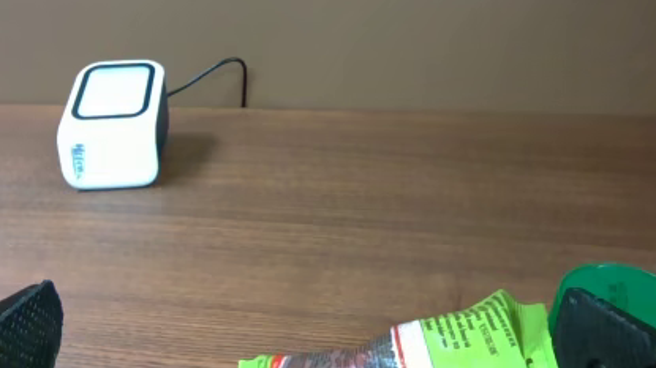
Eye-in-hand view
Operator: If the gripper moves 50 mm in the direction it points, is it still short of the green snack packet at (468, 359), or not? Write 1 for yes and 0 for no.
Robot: 1
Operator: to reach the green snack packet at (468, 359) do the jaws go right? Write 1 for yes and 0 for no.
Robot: 1
